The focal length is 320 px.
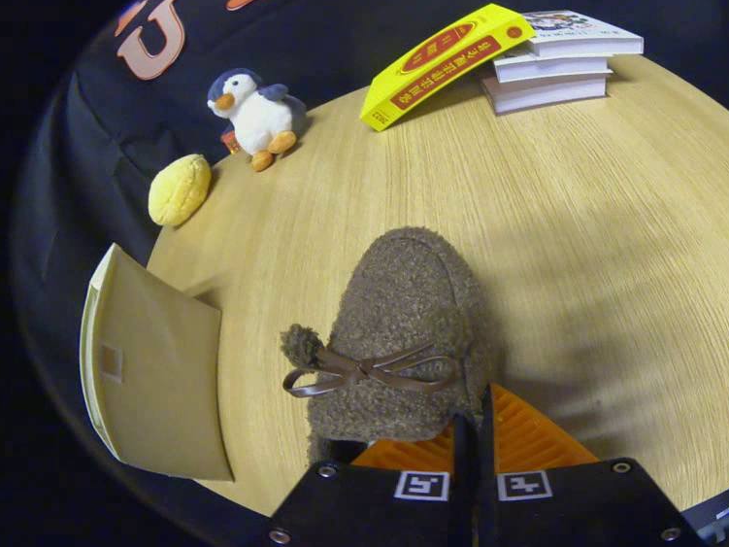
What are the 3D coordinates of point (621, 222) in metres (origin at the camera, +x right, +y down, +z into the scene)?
(0.189, -0.045, 0.178)

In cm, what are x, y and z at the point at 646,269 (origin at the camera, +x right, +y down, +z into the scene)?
(18.8, -0.1, 15.4)

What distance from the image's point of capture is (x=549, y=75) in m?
0.251

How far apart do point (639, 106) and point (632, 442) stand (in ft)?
1.307

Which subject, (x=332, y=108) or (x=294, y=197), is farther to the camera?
(x=332, y=108)

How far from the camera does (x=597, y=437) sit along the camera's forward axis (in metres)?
0.130

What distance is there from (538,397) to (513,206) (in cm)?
17.5

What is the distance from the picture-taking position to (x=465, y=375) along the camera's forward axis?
120 mm

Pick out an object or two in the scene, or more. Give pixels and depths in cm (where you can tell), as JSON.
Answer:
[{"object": "thin brown leather bow", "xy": [358, 371], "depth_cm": 12.7}, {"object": "small penguin plush toy", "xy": [257, 116], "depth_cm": 47.2}, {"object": "pale wood-grain table", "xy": [619, 237], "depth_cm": 17.5}, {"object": "tan cardboard panel", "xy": [152, 373]}, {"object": "slanted yellow carton", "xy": [444, 61], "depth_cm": 29.4}, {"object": "yellow rounded plush", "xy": [179, 188]}]

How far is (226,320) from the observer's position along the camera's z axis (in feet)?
1.235

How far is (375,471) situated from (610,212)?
250mm

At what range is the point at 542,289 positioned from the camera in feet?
0.635

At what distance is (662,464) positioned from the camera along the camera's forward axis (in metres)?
0.094

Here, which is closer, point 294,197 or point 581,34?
point 581,34

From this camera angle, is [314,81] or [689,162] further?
[314,81]

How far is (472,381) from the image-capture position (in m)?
0.120

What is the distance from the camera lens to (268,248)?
0.392 m

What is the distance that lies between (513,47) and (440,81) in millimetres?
110
